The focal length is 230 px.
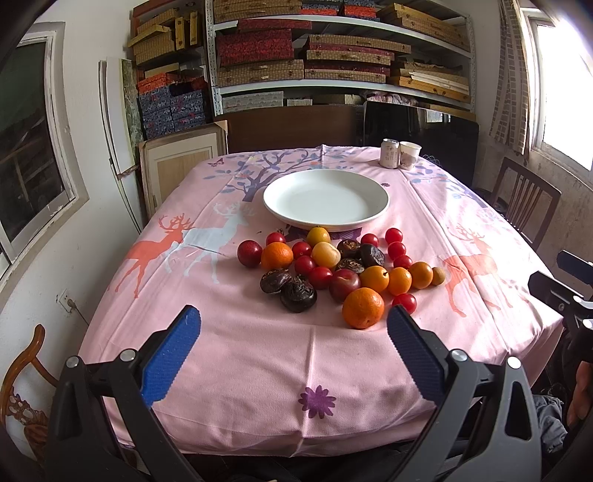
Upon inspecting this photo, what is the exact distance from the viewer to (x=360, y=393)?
175 mm

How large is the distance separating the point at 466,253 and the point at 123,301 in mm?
579

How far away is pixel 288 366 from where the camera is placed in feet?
0.68

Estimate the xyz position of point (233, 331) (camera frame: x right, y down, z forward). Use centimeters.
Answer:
(-7.0, 10.2, 24.7)

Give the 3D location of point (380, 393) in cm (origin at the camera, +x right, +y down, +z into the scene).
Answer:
(8.3, 14.1, 17.2)

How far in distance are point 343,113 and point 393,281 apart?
1.33m

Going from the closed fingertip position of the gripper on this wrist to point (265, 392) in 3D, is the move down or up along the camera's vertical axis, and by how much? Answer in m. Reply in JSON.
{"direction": "down", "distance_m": 0.106}

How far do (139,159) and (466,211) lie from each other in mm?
1826

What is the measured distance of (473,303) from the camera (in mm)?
240

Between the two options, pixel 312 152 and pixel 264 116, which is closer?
pixel 312 152

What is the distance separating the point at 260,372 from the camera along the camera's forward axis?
0.663 feet

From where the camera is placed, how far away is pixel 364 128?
1.23 meters

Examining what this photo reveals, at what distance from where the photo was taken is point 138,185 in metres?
1.35

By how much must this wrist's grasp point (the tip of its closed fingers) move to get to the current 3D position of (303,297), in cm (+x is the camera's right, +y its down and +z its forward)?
(1.2, 2.9, 13.5)

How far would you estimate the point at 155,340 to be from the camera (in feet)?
0.24

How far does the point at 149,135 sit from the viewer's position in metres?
1.31

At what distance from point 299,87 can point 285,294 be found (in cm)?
143.9

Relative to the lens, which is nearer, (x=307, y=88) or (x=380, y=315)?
(x=380, y=315)

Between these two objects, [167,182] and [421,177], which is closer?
[421,177]

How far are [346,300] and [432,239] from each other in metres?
0.25

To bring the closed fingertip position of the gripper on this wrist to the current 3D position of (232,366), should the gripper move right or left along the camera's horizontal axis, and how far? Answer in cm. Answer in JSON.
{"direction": "left", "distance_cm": 6.3}

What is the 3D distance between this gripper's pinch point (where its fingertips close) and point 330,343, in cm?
12.5

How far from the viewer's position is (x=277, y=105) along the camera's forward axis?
127.1 centimetres

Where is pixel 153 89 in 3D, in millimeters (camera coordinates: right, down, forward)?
(-997, -1103, 1111)

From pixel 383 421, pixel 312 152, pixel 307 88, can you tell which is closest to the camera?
pixel 383 421

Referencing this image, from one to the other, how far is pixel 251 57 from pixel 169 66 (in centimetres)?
68.1

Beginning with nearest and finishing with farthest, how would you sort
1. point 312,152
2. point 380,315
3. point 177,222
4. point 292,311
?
point 380,315 < point 292,311 < point 177,222 < point 312,152
